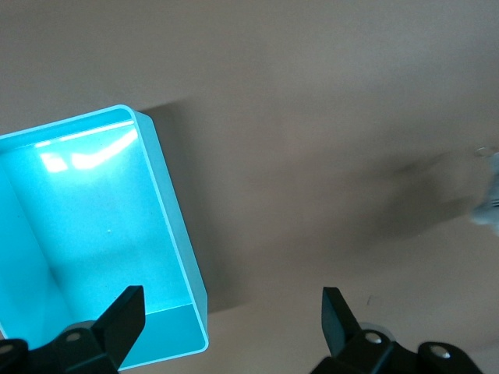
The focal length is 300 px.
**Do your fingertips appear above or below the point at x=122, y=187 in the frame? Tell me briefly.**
The fingertips appear below the point at x=122, y=187 in the frame.

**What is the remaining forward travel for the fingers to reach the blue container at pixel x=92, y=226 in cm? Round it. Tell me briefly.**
The blue container is 28 centimetres ahead.

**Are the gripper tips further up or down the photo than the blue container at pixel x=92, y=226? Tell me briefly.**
The gripper tips are further down in the photo.

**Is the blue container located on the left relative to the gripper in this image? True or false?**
True

